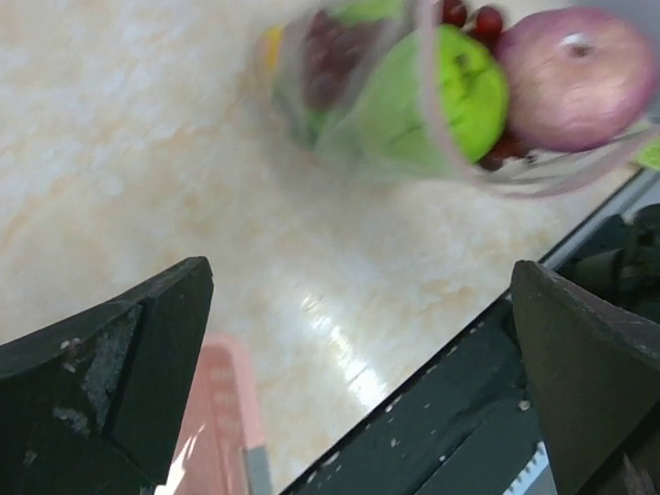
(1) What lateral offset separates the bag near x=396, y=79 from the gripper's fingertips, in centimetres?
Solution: right 1.6
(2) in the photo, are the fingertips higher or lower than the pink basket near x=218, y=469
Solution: higher
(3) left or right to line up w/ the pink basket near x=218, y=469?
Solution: left
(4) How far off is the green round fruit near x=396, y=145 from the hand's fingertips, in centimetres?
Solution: 9.9
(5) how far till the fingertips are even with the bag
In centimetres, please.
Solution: 10.4
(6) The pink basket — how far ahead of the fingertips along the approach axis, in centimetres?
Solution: 0.7
